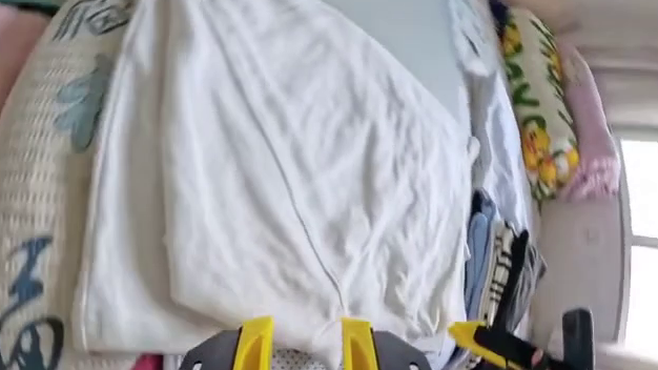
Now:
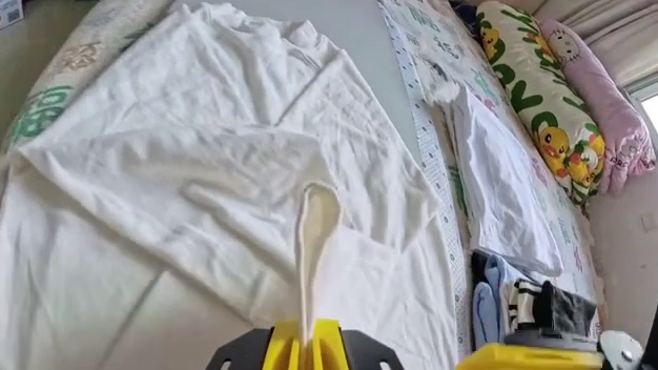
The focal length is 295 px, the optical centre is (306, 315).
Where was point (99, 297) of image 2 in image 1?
[265, 84]
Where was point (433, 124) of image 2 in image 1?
[466, 86]
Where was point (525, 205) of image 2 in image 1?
[513, 173]
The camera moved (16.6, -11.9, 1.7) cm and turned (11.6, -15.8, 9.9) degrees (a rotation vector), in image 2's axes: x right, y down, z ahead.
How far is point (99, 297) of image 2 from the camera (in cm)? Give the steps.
Same point in image 1: (265, 84)
Lens distortion: too large to triangulate
Depth ~ 20.5 cm
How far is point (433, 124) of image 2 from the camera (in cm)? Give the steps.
Same point in image 1: (466, 86)
Lens distortion: too large to triangulate
Depth ~ 46.2 cm
